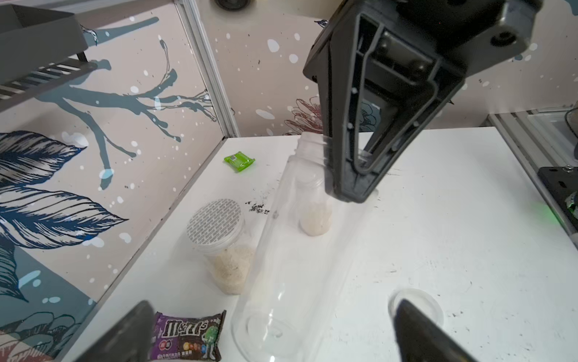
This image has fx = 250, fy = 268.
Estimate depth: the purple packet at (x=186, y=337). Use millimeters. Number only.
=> 341
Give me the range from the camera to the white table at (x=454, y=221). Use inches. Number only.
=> 17.0
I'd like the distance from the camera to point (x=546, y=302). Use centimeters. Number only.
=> 32.9
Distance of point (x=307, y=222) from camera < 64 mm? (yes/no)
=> No.
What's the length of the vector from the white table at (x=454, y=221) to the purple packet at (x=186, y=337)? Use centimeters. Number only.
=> 44.6
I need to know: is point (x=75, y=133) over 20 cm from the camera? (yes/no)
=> Yes.
